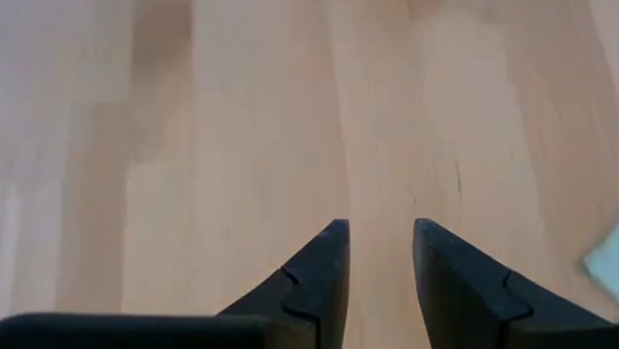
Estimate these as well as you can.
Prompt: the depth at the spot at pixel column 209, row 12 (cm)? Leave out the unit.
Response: 26.9

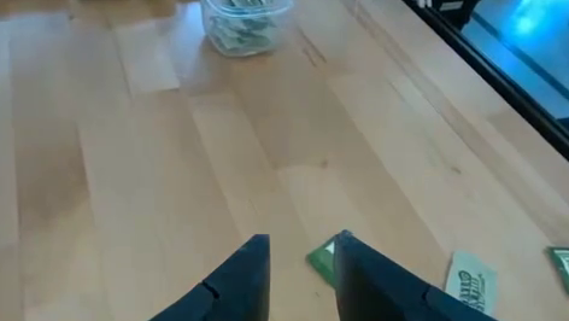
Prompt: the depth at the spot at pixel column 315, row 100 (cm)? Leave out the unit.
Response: 38.2

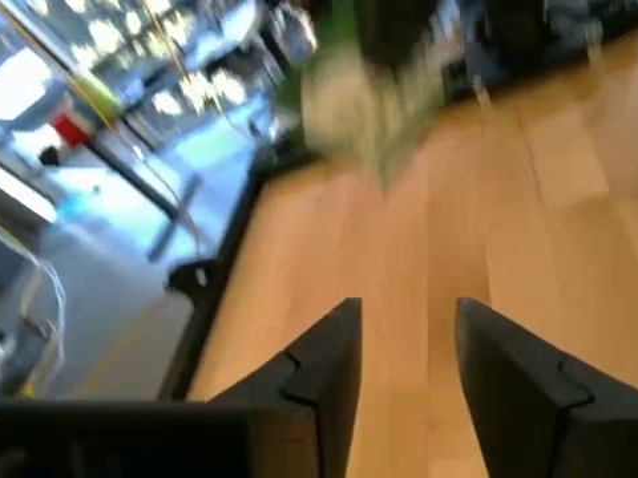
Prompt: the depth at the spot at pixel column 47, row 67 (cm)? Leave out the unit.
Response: 351.2

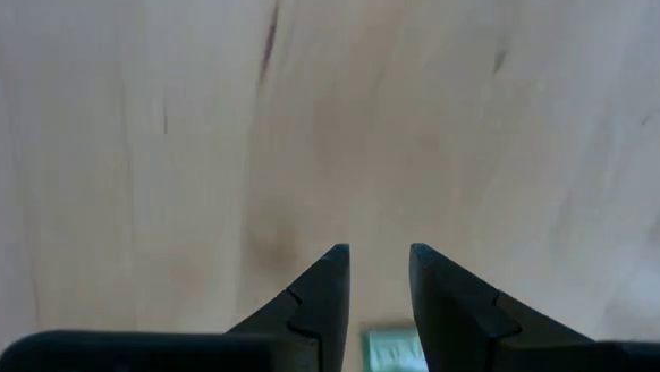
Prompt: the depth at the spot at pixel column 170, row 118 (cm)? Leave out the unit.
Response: 14.6

